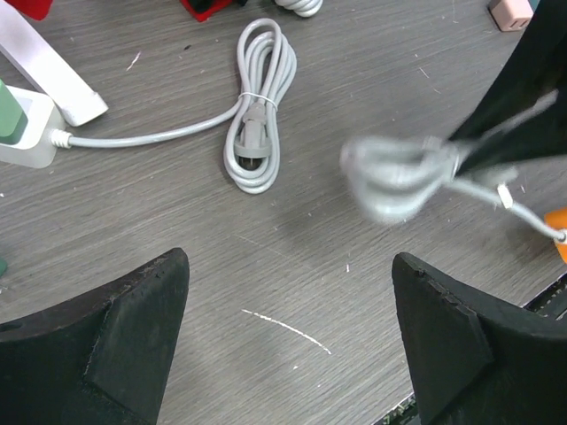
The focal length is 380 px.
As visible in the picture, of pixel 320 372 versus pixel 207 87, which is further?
pixel 207 87

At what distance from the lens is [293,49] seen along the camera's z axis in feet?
1.318

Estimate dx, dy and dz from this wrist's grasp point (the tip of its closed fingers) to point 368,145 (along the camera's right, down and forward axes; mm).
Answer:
(48, -58, 74)

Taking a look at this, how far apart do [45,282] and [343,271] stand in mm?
229

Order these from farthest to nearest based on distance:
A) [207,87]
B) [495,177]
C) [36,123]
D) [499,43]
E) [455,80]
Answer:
[499,43] → [455,80] → [207,87] → [36,123] → [495,177]

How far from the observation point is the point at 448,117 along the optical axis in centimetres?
41.9

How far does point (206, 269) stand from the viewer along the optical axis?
30.5 cm

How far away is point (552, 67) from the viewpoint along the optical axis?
0.639ft

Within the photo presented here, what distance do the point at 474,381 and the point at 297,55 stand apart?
379 millimetres

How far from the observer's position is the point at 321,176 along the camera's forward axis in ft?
1.172

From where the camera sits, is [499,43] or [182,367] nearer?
[182,367]

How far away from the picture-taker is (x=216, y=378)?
280 millimetres

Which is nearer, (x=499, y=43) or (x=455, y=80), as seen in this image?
(x=455, y=80)

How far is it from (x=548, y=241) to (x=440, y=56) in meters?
0.243

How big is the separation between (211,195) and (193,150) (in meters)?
0.044

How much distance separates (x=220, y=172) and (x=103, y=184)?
0.308ft

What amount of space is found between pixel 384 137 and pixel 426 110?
0.229 feet

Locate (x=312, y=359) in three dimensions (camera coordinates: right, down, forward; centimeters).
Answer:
(2.3, 11.6, 30.0)

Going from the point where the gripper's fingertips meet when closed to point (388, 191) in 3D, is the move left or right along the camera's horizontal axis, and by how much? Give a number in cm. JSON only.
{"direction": "right", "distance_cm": 5.5}

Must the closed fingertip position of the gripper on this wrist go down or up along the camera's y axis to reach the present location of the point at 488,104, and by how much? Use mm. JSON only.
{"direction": "up", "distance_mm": 84}

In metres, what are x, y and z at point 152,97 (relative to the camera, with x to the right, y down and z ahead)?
(-0.117, -0.103, 0.346)

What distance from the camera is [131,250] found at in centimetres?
29.8

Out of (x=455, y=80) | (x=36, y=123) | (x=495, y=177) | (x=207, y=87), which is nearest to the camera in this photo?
(x=495, y=177)

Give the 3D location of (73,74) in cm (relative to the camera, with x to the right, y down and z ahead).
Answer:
(-16.8, -11.1, 31.1)

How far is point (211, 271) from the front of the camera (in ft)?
1.003

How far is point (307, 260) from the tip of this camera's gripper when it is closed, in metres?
0.180

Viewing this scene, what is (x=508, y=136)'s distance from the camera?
0.223m
